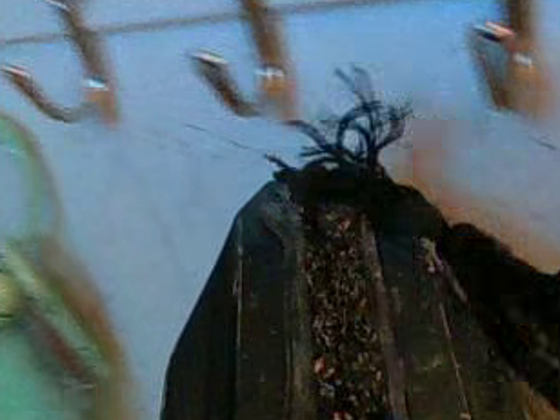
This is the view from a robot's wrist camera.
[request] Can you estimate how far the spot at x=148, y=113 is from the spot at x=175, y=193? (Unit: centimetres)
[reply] about 1.7 centimetres
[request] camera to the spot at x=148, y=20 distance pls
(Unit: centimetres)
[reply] about 13.1 centimetres
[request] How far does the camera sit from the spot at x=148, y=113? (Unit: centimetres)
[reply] about 14.2 centimetres
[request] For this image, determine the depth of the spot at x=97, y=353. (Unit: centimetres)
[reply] about 17.0 centimetres
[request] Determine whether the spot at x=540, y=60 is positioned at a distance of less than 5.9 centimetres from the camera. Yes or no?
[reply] no
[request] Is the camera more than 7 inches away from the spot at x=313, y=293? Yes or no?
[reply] no
